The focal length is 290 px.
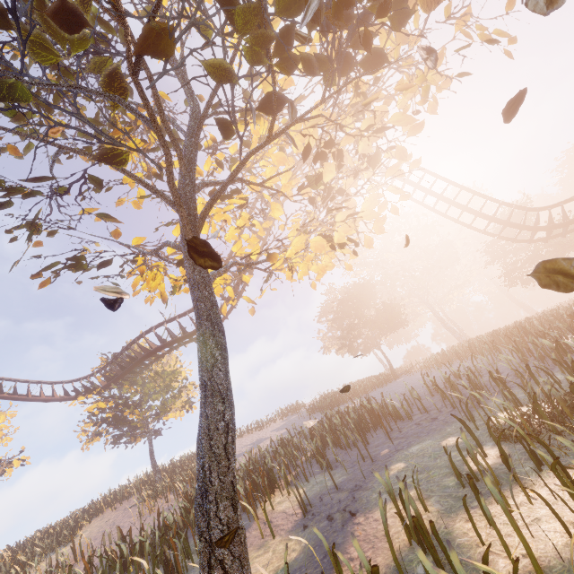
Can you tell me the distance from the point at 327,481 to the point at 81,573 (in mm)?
7865

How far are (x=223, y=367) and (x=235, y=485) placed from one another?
4.55ft

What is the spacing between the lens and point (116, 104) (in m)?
3.32

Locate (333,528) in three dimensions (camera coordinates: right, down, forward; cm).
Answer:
(96, 505, 599)

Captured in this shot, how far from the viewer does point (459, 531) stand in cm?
426

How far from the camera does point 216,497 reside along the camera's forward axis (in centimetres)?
323

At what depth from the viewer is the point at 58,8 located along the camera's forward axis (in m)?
2.58

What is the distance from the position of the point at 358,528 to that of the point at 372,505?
764 millimetres

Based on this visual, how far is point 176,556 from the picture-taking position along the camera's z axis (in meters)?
7.13

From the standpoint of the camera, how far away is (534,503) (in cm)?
412

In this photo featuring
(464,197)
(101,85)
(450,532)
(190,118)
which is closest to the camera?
(101,85)

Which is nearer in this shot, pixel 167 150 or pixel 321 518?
pixel 167 150

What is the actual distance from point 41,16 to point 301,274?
6.35 metres

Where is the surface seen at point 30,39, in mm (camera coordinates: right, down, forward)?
(-2611, -2520, 2916)

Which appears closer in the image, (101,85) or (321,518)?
(101,85)

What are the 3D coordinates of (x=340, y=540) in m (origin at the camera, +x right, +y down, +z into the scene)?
(1.01, 4.82, 5.46)

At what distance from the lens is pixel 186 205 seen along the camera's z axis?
15.6ft

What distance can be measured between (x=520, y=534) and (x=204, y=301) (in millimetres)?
4681

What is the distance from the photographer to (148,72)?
4.20 m

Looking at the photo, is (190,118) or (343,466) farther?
(343,466)

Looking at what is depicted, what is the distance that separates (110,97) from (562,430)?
881cm

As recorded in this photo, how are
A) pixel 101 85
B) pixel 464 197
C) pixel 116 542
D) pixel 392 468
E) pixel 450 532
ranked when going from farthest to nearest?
pixel 464 197
pixel 116 542
pixel 392 468
pixel 450 532
pixel 101 85

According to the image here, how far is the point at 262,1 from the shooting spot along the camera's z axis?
2980 mm
